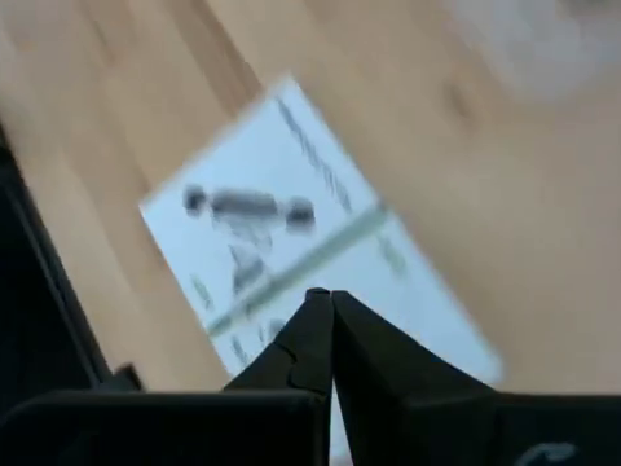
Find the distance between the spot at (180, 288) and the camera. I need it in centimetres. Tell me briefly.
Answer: I'd say 24.1 cm.
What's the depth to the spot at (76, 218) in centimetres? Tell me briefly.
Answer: Depth: 26.9 cm.
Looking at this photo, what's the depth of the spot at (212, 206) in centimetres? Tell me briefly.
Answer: It's about 23.1 cm away.
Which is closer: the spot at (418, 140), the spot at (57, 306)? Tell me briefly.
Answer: The spot at (418, 140) is closer.
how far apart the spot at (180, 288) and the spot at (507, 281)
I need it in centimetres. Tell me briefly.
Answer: Roughly 17.1 cm.
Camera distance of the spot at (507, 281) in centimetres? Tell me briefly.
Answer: Around 18.5 cm.
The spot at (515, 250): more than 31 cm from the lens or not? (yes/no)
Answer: no
